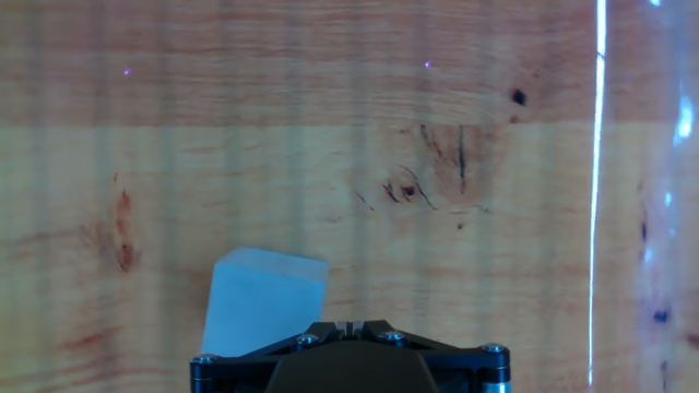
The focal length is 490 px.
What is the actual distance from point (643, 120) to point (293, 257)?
0.774ft

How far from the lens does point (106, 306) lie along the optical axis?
31.3 cm

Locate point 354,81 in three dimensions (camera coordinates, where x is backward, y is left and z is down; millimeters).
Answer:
(-308, 0, -76)

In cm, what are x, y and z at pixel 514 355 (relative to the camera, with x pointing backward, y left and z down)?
(-31.9, -10.4, 9.8)

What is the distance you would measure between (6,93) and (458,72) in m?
0.281

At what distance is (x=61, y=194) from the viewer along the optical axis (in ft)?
1.014

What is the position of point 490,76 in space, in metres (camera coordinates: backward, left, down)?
(-0.308, -0.085, -0.079)

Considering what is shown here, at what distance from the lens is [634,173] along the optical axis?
0.313 m

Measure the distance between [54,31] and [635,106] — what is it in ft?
1.193

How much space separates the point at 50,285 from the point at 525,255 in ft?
0.988

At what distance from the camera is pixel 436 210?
1.026 ft

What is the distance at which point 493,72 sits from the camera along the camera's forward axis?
308 millimetres

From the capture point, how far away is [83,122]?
0.307m

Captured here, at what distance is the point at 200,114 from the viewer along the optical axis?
308mm

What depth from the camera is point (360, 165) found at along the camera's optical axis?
311 millimetres

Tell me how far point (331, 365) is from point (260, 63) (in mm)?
234

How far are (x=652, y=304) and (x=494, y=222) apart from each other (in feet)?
0.379

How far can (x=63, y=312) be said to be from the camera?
0.313 m
